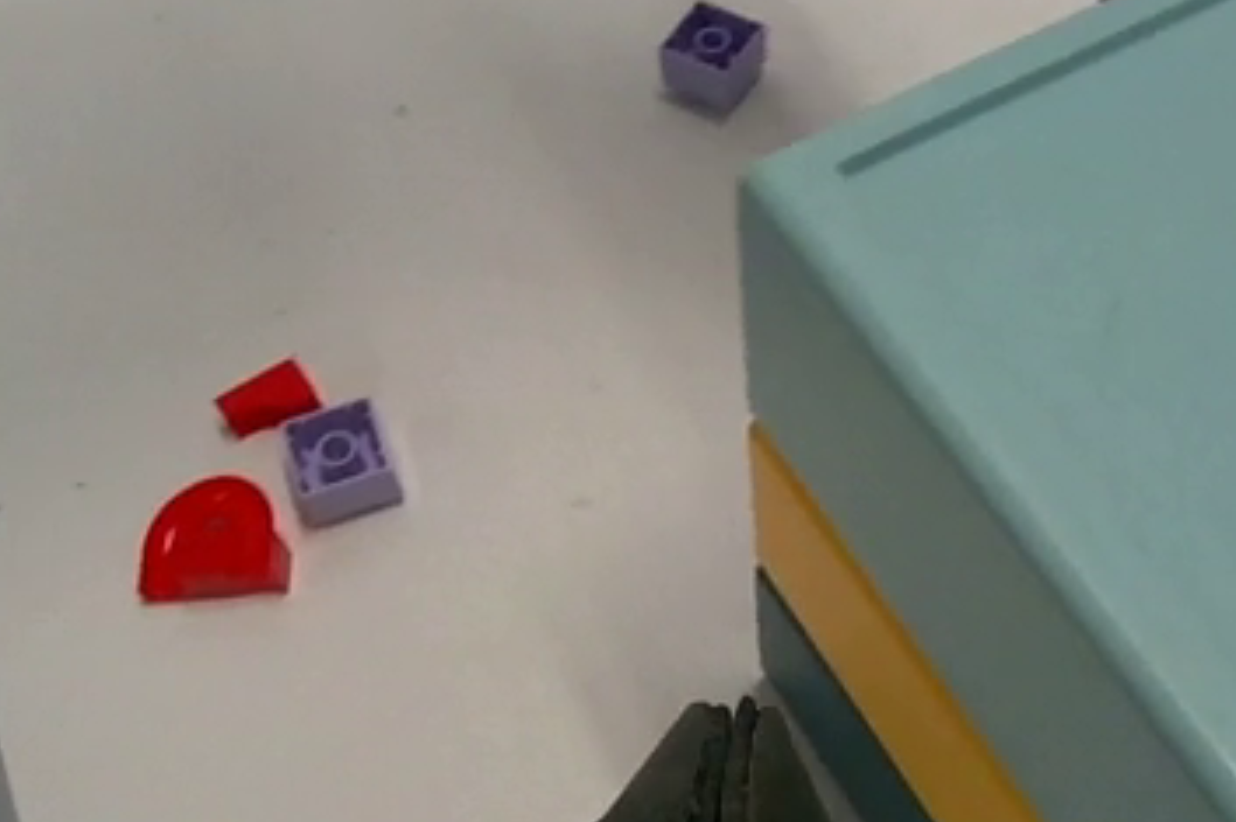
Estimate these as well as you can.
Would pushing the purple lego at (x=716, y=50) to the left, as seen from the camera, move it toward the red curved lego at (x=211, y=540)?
yes
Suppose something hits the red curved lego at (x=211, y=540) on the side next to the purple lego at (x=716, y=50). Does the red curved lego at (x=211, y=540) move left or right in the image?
left
